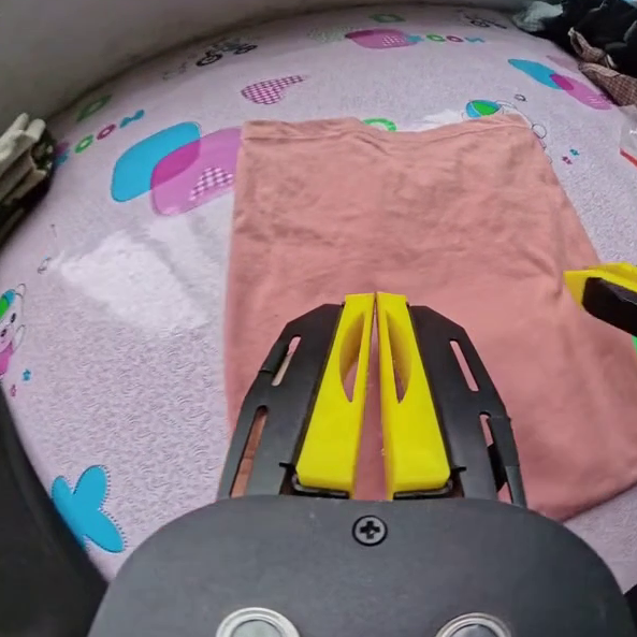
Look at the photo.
The range from the camera to the spot at x=330, y=554 is 45 millimetres.
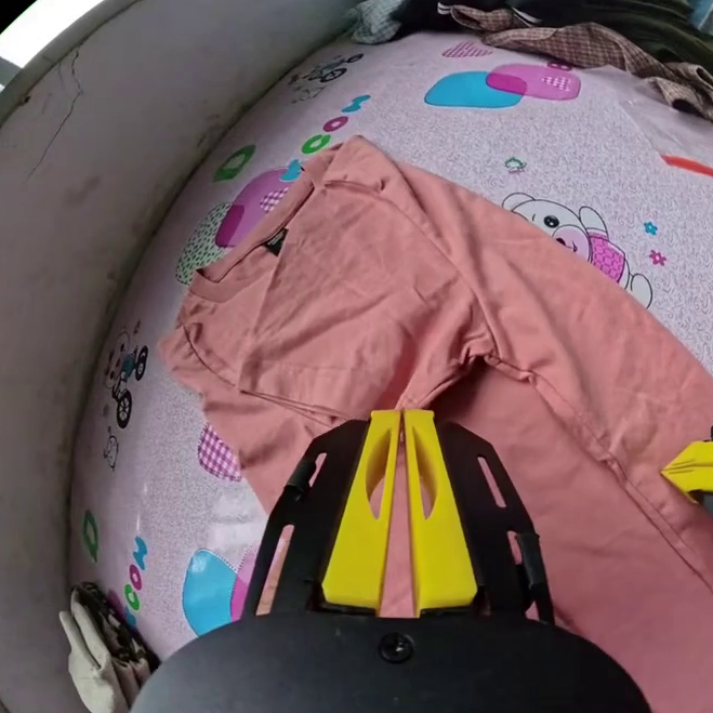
The range from the camera to the spot at x=564, y=333 is 157 millimetres.
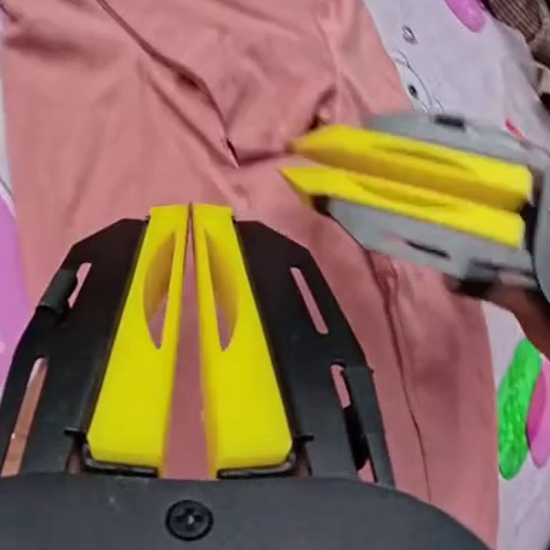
The range from the camera to the spot at x=362, y=512 is 56 millimetres.
